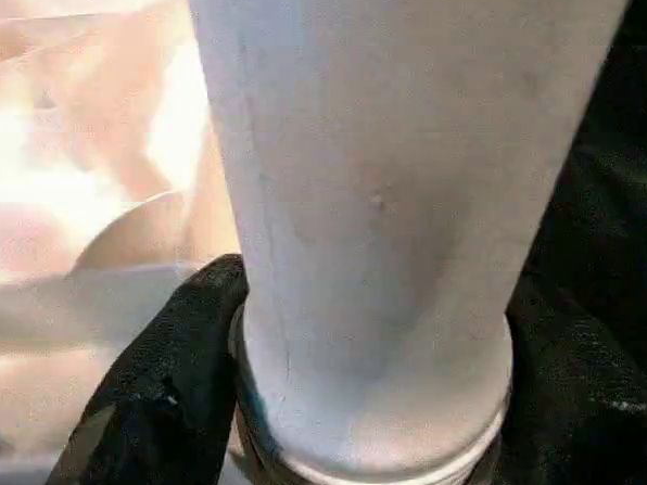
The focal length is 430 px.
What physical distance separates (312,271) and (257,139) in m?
0.018

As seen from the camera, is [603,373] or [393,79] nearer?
[393,79]

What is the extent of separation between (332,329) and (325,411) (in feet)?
0.061

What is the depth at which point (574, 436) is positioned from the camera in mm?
64

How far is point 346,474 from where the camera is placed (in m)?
0.074

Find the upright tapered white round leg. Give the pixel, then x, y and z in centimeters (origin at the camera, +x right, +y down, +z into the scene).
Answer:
(384, 194), at (0.7, -0.5, 4.7)

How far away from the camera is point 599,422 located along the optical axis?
60 mm

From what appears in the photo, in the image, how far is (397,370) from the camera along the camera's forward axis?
0.064m

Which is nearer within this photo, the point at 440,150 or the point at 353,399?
the point at 440,150

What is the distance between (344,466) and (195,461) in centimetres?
2.5

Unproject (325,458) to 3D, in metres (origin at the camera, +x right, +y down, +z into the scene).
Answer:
(0.000, 0.037, 0.074)

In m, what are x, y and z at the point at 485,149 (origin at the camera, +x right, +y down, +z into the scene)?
(0.017, -0.010, 0.044)

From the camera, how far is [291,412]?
0.074 m

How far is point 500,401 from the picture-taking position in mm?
76

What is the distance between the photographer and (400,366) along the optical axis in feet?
0.207

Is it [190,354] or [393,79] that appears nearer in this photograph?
[393,79]

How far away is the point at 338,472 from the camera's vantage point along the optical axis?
0.243ft
